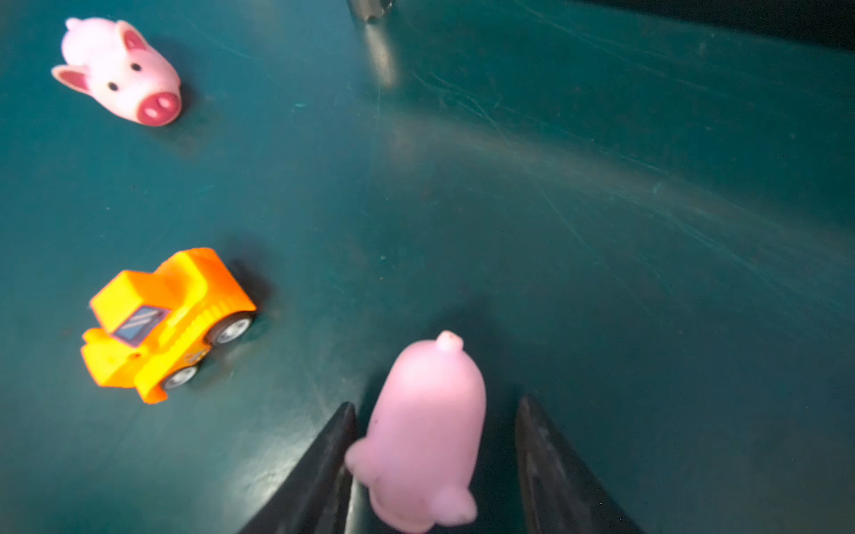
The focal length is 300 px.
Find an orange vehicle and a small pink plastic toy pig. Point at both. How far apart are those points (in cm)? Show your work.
Orange vehicle: pixel (173, 312), depth ≈ 9.2 cm
Small pink plastic toy pig: pixel (414, 459), depth ≈ 7.5 cm
Gap in the image plane ≈ 8.1 cm
Depth gap = 9.2 - 7.5 = 1.7 cm
Total distance = √(gap in the image plane² + depth gap²) = √(8.1² + 1.7²) = 8.3 cm
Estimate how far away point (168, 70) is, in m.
0.133
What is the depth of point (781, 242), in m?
0.105
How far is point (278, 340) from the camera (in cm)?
11.2
